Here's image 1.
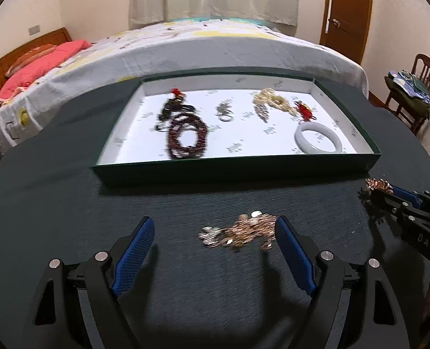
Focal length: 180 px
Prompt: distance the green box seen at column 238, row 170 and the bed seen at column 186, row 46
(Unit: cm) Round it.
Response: Somewhere around 42 cm.

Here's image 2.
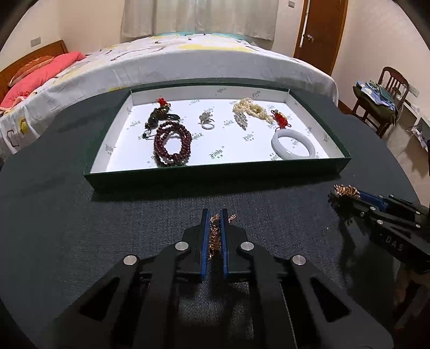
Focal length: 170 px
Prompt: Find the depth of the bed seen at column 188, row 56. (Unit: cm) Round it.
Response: Approximately 39 cm.

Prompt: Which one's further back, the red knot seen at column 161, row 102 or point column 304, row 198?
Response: The red knot seen at column 161, row 102 is further away.

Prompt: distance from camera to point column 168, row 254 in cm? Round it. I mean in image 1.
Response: I'd say 13 cm.

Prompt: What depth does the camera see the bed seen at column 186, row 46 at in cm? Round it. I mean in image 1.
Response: 39 cm or so.

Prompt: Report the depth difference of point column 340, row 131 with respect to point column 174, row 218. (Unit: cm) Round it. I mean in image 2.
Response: Depth difference is 15 cm.

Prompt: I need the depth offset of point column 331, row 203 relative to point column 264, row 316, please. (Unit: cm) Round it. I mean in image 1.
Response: The gap is 6 cm.

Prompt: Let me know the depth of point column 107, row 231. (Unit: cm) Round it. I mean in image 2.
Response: The depth is 13 cm.

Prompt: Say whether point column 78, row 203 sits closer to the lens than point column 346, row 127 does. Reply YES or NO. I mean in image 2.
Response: YES

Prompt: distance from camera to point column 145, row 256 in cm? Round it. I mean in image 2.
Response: 12 cm.

